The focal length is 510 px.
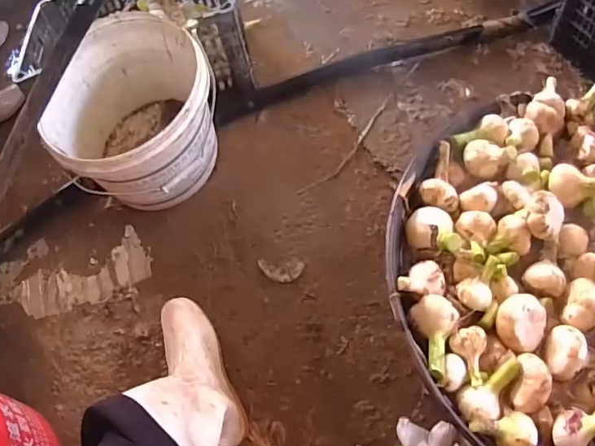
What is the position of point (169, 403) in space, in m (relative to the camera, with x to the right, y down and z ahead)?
(-0.155, 0.211, 0.561)

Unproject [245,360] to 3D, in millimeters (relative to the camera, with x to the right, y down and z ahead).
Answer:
(-79, 207, 743)

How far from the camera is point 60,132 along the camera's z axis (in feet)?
2.493

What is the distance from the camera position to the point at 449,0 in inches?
46.89

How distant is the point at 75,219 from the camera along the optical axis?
0.924 m

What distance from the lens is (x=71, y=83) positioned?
0.773 meters

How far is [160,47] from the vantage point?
2.630 ft

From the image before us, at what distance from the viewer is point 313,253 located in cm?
82.7

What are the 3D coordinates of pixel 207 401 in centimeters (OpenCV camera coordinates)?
(-11.6, 22.4, 60.6)

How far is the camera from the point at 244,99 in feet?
3.258

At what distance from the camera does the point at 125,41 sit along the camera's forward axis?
78.7cm

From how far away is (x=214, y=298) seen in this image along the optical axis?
803mm
